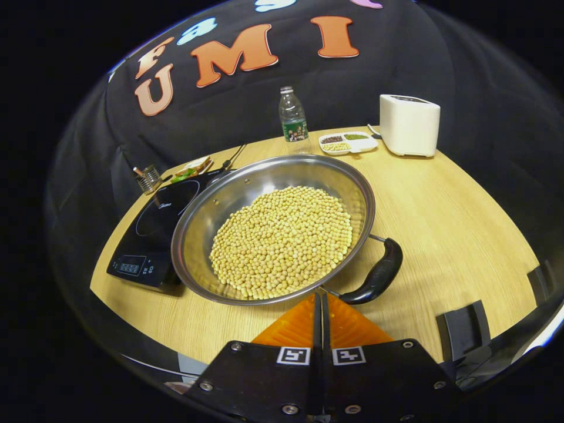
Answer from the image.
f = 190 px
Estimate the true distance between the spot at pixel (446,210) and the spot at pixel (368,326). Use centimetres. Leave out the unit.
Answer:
25.2
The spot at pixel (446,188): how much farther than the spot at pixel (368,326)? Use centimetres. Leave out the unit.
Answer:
16.2
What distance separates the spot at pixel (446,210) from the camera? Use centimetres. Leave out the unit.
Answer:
20.6
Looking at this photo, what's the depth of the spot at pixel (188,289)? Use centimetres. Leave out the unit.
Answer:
21.9
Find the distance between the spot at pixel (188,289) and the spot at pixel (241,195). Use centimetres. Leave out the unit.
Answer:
19.0
